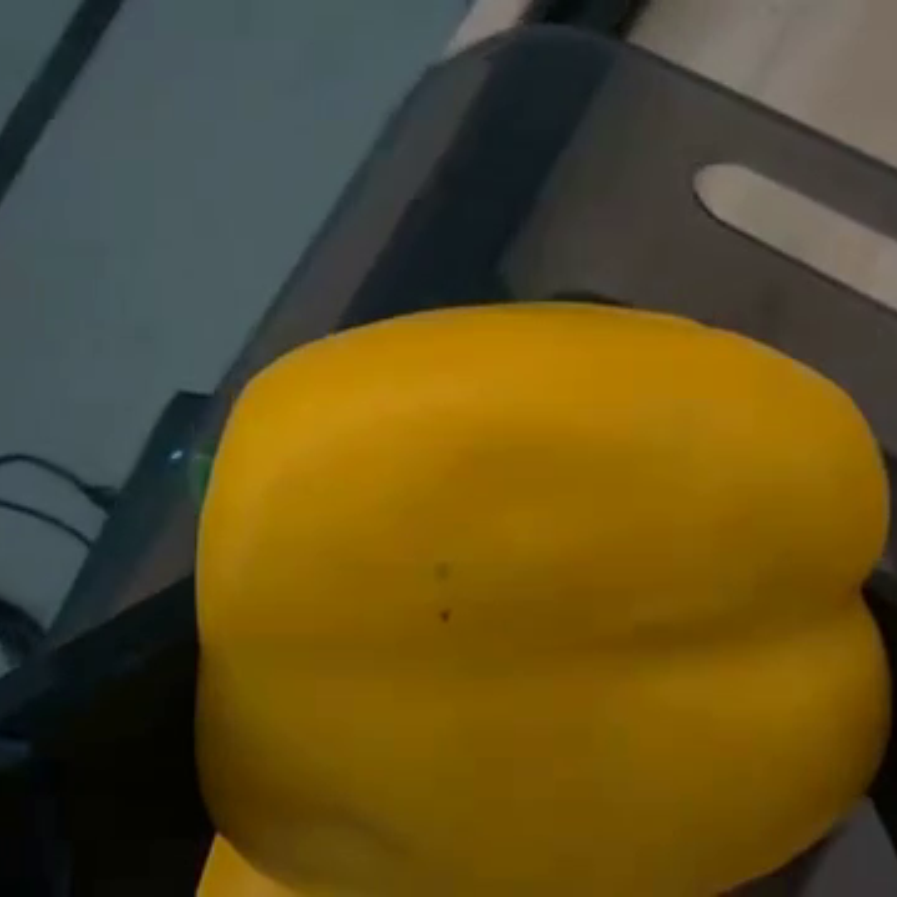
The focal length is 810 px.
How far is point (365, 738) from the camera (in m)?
0.07
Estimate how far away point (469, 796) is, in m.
0.07
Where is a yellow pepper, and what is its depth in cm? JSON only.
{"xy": [541, 688], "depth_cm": 7.4}
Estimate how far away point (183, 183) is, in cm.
125.0
